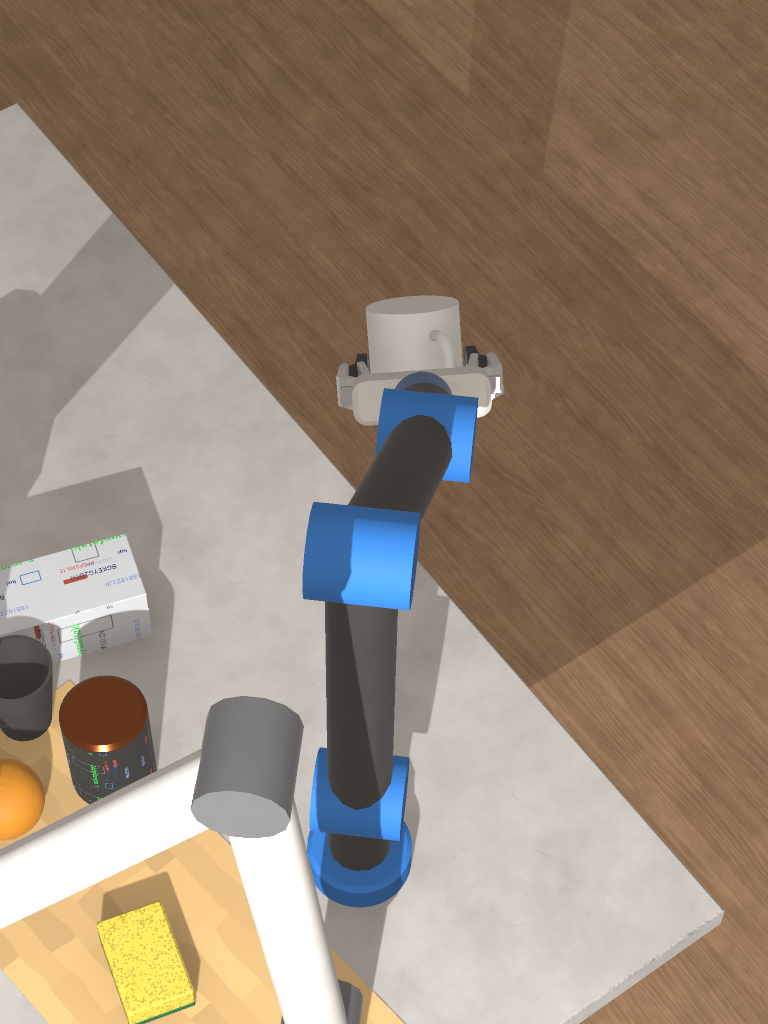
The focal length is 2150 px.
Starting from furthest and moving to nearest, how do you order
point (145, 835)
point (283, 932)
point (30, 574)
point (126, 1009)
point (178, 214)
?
point (178, 214)
point (30, 574)
point (126, 1009)
point (283, 932)
point (145, 835)

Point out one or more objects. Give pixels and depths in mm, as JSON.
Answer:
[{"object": "mug", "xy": [414, 334], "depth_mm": 1913}, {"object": "cup", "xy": [22, 681], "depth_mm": 1905}]

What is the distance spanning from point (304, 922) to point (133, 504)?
2.451ft

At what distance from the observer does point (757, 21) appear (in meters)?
3.53

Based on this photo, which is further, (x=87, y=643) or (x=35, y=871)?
(x=87, y=643)

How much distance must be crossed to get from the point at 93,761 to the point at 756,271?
1.73m

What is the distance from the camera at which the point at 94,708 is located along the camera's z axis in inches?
70.54

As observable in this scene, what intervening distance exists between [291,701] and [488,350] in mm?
1274

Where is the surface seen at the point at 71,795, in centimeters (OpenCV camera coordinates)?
(-27.2, 24.6, 186.8)

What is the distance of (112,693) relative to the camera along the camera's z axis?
1.80 m

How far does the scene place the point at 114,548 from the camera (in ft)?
6.36

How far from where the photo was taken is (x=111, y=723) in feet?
5.85

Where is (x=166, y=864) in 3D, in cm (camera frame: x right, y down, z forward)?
(-18.5, 30.0, 183.0)

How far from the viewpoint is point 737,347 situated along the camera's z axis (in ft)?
10.24

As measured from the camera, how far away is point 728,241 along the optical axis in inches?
127.64

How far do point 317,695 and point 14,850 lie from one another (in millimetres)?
647

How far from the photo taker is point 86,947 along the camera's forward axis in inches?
70.30

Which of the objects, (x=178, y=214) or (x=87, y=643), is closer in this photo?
(x=87, y=643)
